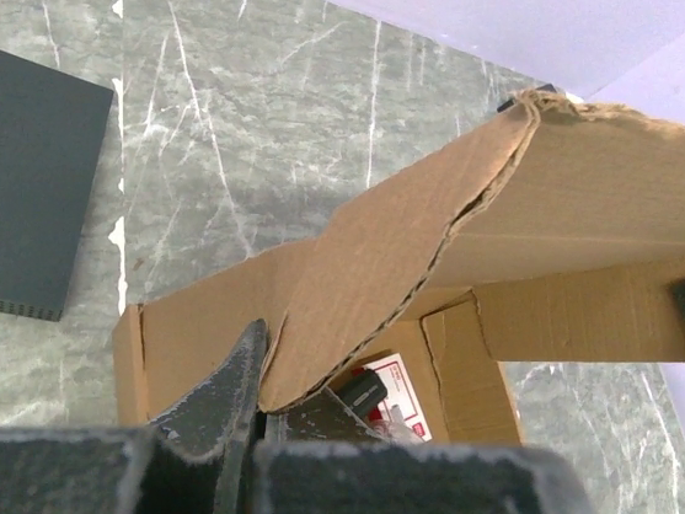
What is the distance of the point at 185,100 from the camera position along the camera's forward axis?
0.41 metres

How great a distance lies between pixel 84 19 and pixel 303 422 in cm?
41.1

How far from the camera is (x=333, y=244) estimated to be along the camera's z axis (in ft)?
0.36

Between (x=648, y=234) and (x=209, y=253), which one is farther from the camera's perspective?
(x=209, y=253)

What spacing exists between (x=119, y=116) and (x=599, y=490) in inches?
20.60

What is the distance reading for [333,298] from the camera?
100 mm

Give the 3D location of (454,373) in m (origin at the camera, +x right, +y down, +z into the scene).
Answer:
(0.087, 0.091, 0.422)

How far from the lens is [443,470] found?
3.3 cm

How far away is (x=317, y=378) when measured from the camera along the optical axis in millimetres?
92

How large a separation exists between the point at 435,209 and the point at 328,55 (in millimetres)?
468

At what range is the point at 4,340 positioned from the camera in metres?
0.28

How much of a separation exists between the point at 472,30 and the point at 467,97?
0.08 meters

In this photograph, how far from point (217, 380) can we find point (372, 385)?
11.35 inches

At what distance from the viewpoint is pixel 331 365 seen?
0.09 meters

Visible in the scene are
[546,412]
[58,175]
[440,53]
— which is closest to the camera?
[58,175]

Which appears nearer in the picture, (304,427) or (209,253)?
(304,427)

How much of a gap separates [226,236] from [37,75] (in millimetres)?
159

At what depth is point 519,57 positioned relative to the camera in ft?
2.30

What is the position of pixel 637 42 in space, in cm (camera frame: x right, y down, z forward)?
(37.3, -27.2, 71.2)

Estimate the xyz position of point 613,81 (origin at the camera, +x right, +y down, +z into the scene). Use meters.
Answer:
(0.377, -0.245, 0.781)

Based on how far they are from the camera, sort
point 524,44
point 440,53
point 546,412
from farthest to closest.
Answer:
point 524,44
point 440,53
point 546,412

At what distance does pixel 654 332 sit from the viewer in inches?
12.17

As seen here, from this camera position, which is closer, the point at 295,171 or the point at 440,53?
the point at 295,171
